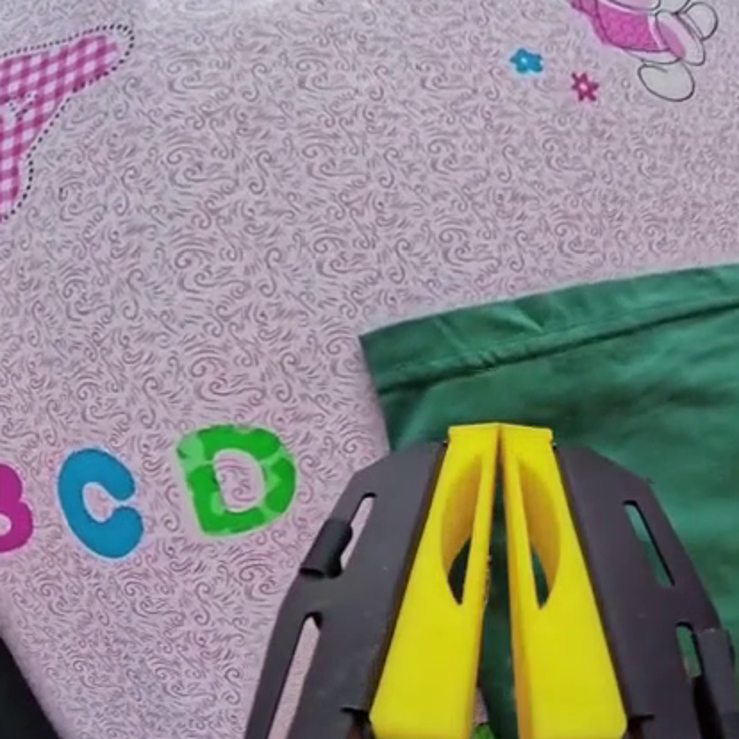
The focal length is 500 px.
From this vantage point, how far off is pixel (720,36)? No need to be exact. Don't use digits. two hundred seven millimetres
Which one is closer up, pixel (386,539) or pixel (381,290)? pixel (386,539)
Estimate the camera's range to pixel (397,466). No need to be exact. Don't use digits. one hundred six millimetres
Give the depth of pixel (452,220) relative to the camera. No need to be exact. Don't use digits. one hundred ninety-two millimetres
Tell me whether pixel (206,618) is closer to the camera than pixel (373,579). no
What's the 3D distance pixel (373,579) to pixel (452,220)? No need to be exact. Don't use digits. one hundred forty-nine millimetres
